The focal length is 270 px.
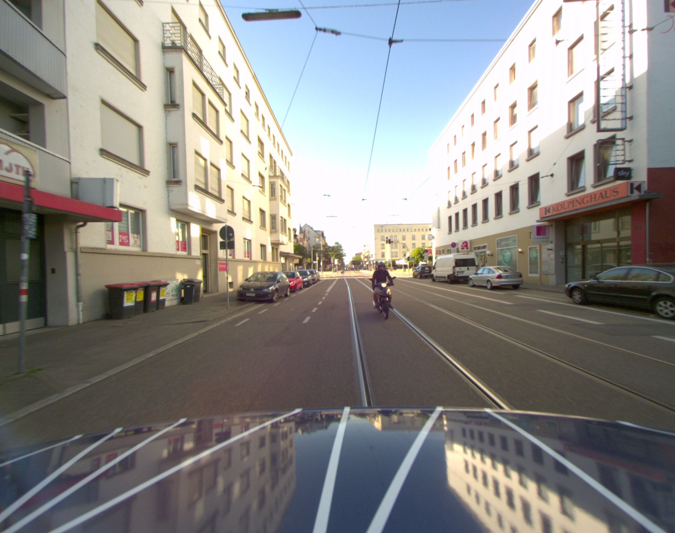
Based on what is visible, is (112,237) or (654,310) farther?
(112,237)

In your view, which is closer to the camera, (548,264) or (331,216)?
(548,264)

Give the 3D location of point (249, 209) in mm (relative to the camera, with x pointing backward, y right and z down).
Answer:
(-22055, -6908, -4476)

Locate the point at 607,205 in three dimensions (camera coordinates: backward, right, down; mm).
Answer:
(-11806, 12098, -2735)

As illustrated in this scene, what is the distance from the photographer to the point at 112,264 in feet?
29.8

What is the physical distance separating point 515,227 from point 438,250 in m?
17.4

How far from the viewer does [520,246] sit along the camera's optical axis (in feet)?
62.6

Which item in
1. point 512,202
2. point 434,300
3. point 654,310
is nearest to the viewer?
point 654,310

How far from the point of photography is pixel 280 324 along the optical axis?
330 inches

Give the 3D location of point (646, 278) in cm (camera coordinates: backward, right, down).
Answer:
(-749, 887, 35)

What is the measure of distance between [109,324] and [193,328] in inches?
105

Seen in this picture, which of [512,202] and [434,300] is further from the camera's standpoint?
[512,202]

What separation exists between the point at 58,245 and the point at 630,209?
21193 mm

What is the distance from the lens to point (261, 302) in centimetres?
1230

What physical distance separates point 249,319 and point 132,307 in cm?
350

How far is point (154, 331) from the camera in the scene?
300 inches

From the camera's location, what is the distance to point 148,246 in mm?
10739

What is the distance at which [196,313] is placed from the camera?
10.3 meters

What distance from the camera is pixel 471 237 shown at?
2680 centimetres

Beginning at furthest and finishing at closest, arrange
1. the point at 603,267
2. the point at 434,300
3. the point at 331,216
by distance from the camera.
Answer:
the point at 331,216 → the point at 603,267 → the point at 434,300

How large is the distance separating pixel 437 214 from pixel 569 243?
20.9m

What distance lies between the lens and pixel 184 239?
13.4 meters

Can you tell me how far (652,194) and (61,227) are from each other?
20.6 m
